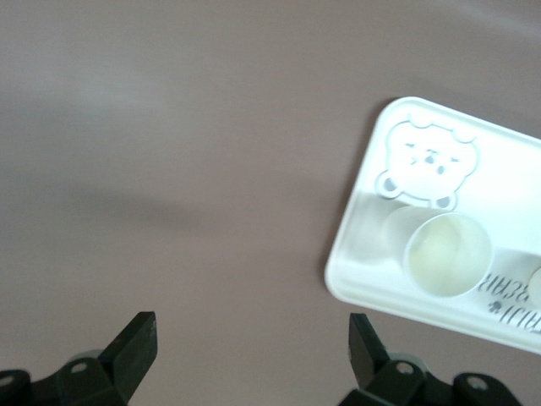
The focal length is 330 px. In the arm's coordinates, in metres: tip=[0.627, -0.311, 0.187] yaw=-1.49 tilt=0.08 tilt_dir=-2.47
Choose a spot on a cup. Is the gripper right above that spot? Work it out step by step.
Cup: pixel (442, 249)
Going straight down, the gripper lands at: (255, 238)
Error right in the image ≈ 0.199 m
Error up in the image ≈ -0.015 m
Image right, in the arm's axes = (cos(yaw), sin(yaw)) = (cos(-1.49), sin(-1.49)) = (0.081, -0.997)
Image up, in the arm's axes = (-sin(yaw), cos(yaw)) = (0.997, 0.081)
Move = error right × image right + error up × image up = 0.199 × (0.081, -0.997) + (-0.015) × (0.997, 0.081) = (0.001, -0.200) m
New position = tip + move = (0.627, -0.311) + (0.001, -0.200) = (0.628, -0.511) m
Length of the move = √(0.001² + (-0.200)²) = 0.200 m
Lined up (within 0.02 m)? 0.200 ≥ 0.02, so no
